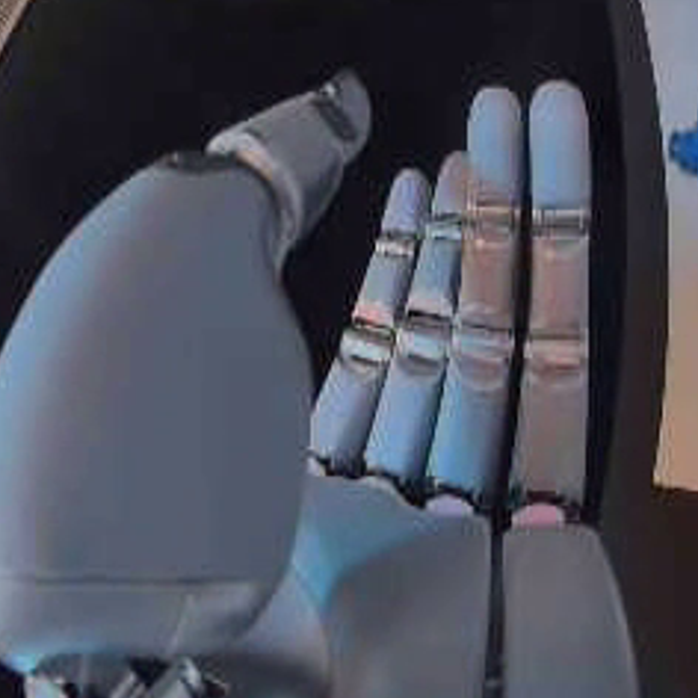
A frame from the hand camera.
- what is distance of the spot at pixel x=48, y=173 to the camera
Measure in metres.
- 0.768 m
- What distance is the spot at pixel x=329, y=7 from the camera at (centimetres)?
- 74.1 cm
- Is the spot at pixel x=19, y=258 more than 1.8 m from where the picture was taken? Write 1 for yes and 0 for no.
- 0
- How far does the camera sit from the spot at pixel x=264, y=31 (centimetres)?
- 75.4 cm
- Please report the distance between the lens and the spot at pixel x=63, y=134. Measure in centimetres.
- 77.9 cm
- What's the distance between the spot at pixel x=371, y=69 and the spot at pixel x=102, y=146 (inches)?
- 25.5 in
